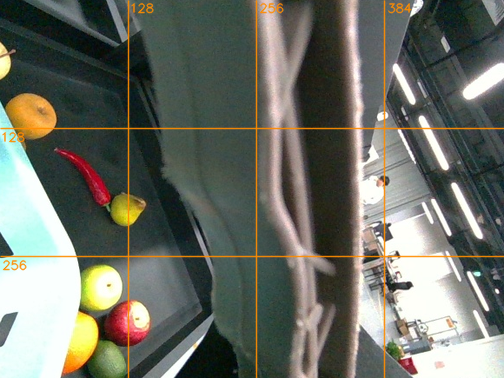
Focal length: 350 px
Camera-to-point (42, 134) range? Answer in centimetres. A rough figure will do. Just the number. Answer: 58
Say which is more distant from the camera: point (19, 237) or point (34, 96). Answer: point (34, 96)
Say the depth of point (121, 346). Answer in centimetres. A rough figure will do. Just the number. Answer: 58
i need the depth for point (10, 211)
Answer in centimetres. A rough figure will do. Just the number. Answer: 20
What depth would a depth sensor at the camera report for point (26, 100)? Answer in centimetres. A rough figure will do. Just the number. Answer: 56
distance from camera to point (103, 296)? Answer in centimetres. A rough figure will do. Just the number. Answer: 56
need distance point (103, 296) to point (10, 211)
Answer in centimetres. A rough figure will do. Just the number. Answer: 41
